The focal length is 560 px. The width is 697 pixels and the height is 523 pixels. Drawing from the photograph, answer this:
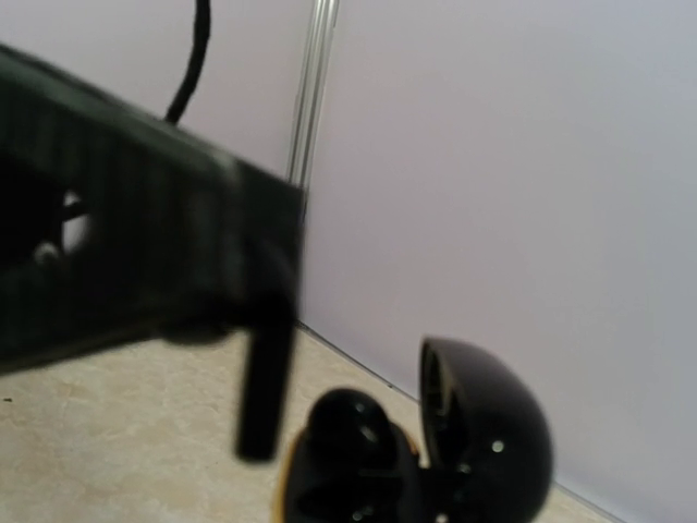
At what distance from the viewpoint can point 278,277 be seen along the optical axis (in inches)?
2.44

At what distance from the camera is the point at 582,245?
0.612 metres

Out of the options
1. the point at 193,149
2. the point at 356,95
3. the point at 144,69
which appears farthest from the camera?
the point at 356,95

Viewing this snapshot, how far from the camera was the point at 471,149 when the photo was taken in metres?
0.712

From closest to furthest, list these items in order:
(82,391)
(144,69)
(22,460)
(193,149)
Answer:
(193,149) < (22,460) < (82,391) < (144,69)

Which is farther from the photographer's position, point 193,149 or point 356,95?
point 356,95

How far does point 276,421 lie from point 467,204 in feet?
2.263

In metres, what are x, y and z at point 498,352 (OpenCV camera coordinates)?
(0.202, 0.118, 0.705)

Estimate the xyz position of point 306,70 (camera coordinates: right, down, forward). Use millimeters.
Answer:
(-60, -319, 897)

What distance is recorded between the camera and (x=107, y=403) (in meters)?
0.627

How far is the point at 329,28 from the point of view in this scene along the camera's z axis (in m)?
0.879

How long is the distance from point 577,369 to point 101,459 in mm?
542

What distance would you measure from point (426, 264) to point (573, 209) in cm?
23.2

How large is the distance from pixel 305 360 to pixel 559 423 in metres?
0.378

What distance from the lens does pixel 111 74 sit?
0.687 meters

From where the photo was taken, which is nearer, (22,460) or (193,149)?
(193,149)

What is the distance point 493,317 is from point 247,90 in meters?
0.503

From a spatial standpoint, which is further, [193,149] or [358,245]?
[358,245]

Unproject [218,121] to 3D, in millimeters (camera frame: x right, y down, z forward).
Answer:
(-190, -214, 825)

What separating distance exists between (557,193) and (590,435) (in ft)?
0.957

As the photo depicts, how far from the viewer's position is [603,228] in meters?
0.592

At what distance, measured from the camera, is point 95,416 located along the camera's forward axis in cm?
59.7

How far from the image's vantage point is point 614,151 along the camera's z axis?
0.575 metres
